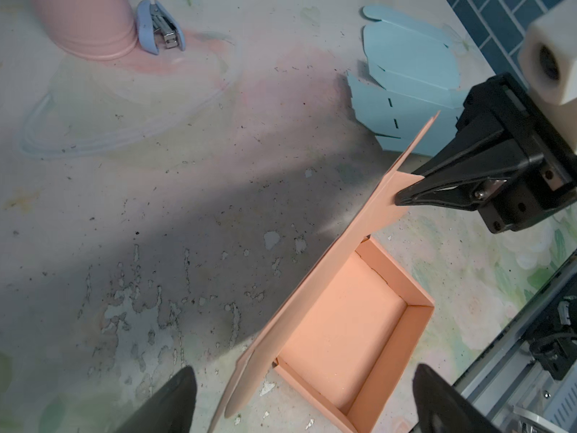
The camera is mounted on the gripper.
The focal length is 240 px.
Prompt: Which side of the gripper, from the camera's view, would a correct description put the stapler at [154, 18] on, left or right? Return JSON.
Response: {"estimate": "left"}

Prompt: If the gripper is at the image centre, which way, left or right, must it move in the image to get away from the stapler? Return JSON.
Response: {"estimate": "right"}

